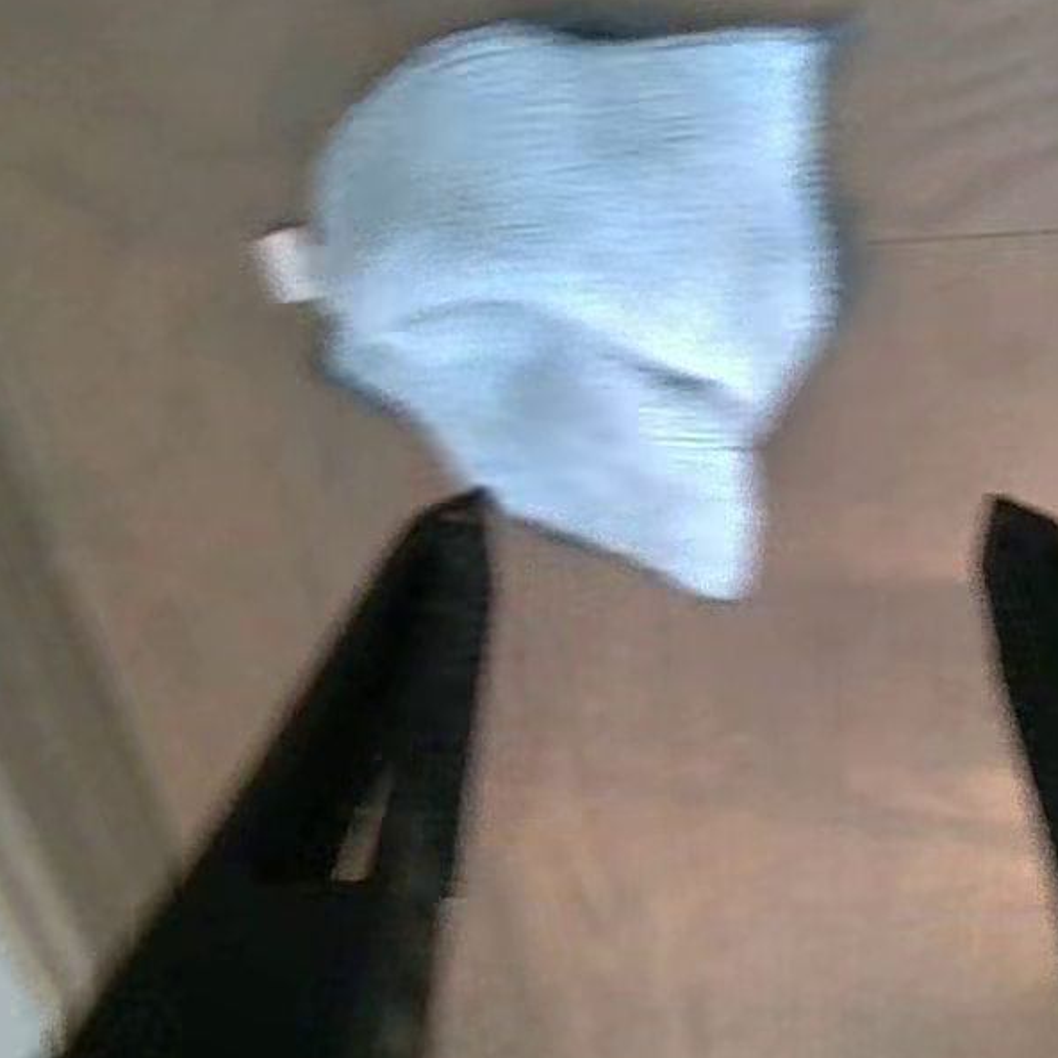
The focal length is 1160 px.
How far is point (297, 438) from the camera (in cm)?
33.5
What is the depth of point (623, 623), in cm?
36.0
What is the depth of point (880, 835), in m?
0.396
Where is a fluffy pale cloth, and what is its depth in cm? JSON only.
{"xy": [571, 214], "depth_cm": 23.2}
